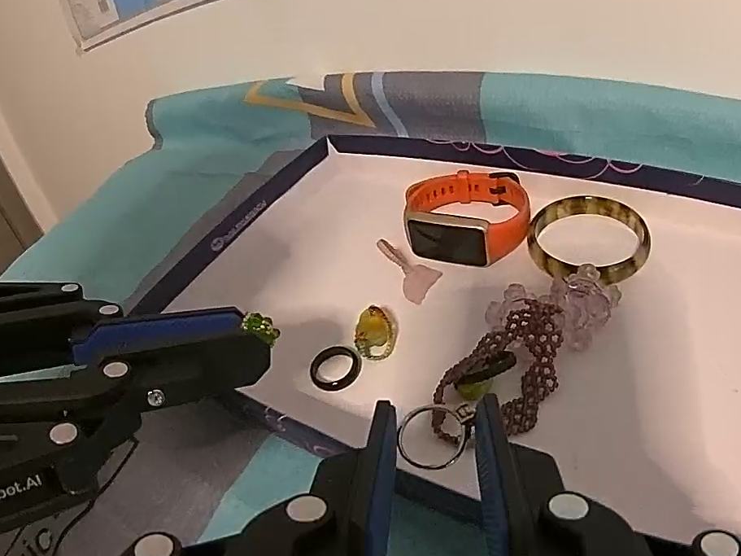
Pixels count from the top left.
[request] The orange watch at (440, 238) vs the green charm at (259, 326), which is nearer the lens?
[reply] Going with the green charm.
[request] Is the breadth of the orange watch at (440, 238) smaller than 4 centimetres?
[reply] No.
